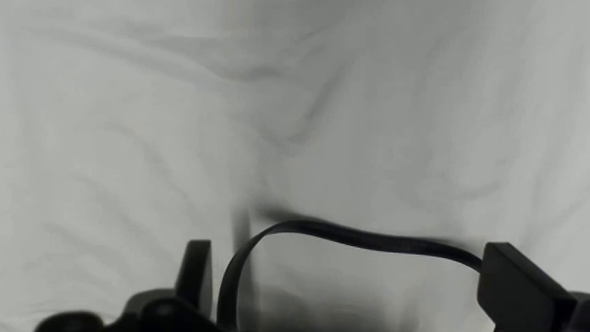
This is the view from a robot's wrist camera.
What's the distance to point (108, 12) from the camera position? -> It's roughly 36.1 cm from the lens.
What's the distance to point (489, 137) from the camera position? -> It's roughly 40.7 cm from the lens.
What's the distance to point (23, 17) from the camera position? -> It's roughly 35.7 cm from the lens.
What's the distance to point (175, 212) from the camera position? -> It's roughly 41.1 cm from the lens.
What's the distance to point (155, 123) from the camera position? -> It's roughly 38.8 cm from the lens.
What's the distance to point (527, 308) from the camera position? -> It's roughly 13.8 cm from the lens.
